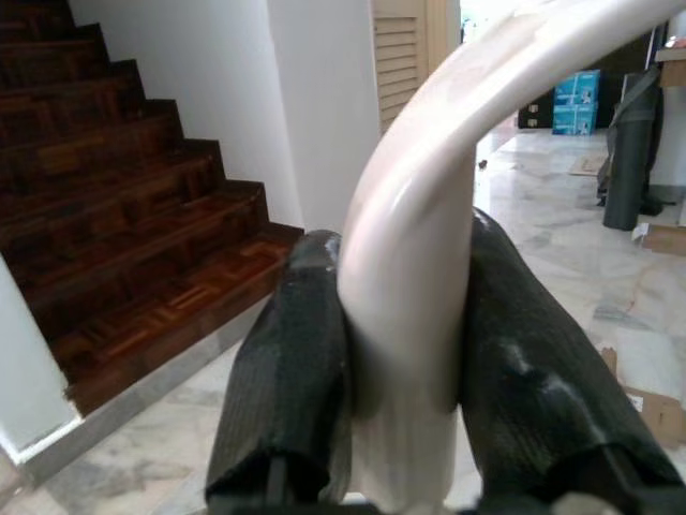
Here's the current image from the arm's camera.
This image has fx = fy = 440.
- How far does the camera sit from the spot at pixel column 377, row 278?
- 6.0 cm
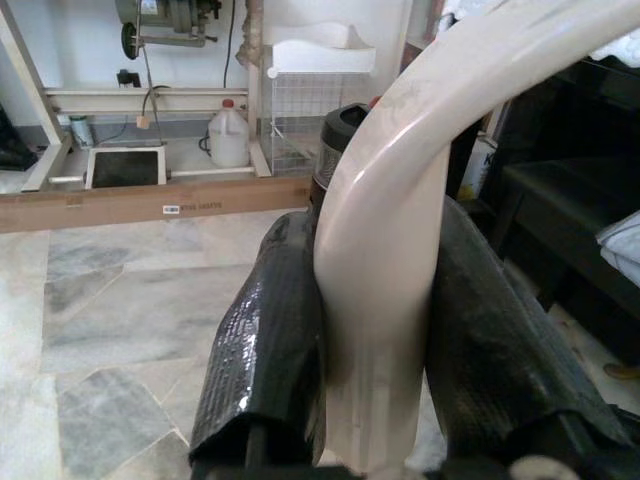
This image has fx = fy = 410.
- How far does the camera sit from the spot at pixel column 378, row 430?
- 8.3 cm
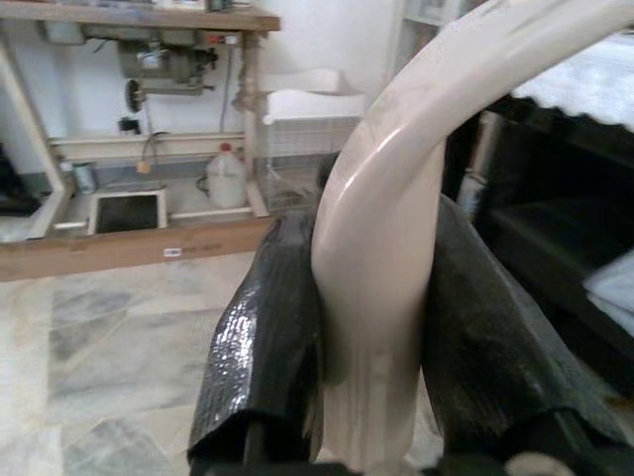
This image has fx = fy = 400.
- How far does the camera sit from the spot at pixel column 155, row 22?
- 103.8 cm
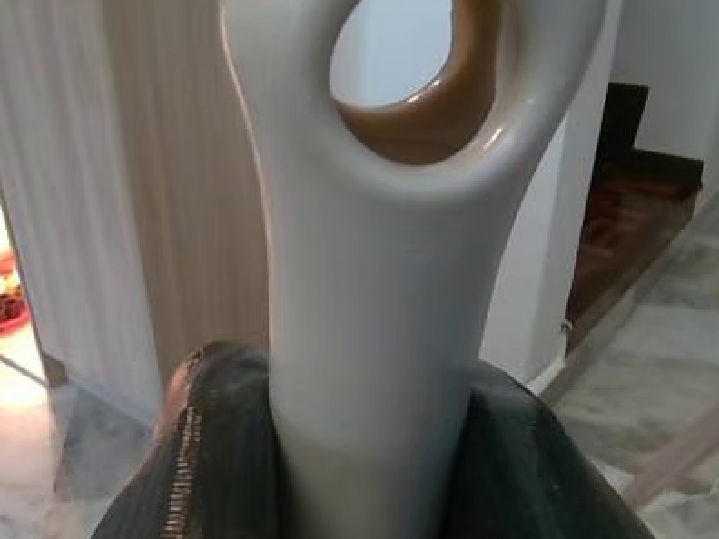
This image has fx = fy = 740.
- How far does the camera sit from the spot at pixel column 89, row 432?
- 124.2 cm
